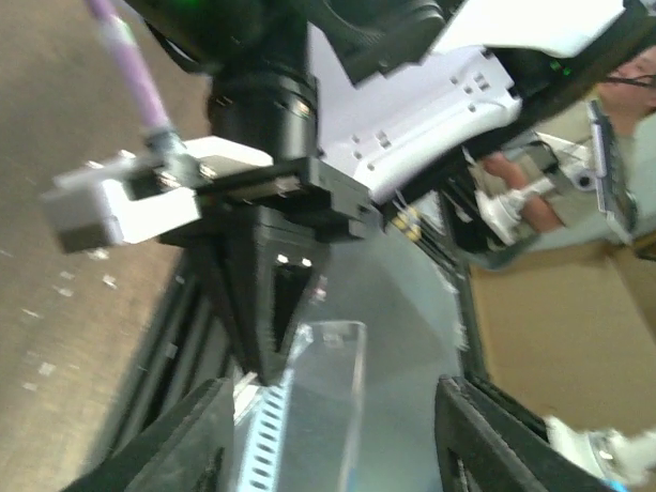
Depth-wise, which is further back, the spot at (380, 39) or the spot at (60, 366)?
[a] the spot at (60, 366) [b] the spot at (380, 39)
[a] the spot at (60, 366)
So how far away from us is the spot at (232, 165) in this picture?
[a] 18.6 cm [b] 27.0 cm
[a] 18.6 cm
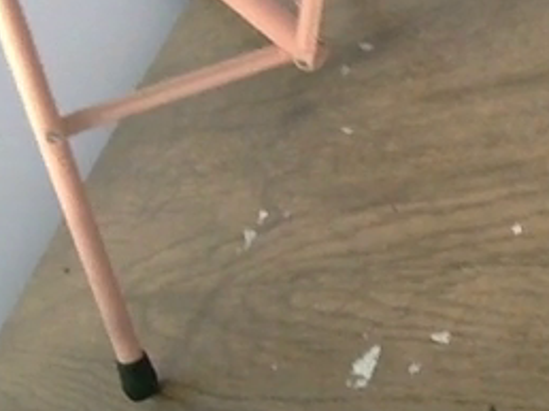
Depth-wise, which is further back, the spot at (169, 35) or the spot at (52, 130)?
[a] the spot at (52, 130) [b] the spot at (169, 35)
[b] the spot at (169, 35)
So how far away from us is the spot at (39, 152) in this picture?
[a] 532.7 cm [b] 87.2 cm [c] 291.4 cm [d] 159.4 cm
[b] 87.2 cm
